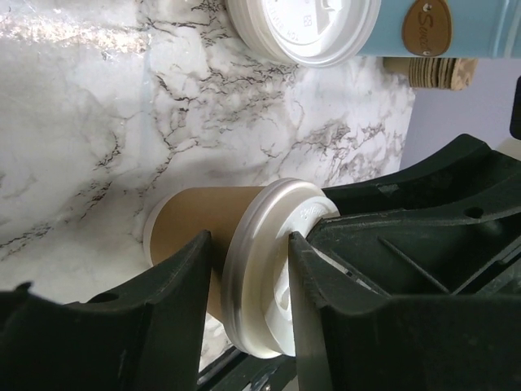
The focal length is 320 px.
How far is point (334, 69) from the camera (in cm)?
33.4
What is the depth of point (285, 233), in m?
0.15
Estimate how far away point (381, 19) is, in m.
0.28
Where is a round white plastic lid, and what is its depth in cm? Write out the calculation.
Pixel: (256, 299)
Opposite edges: (245, 351), (299, 181)
Span in pixels = sqrt((299 - 245)^2 + (351 - 181)^2) = 178 px
True span: about 8.2 cm
Depth = focal length * true span / span in pixels = 320 * 8.2 / 178 = 14.7 cm
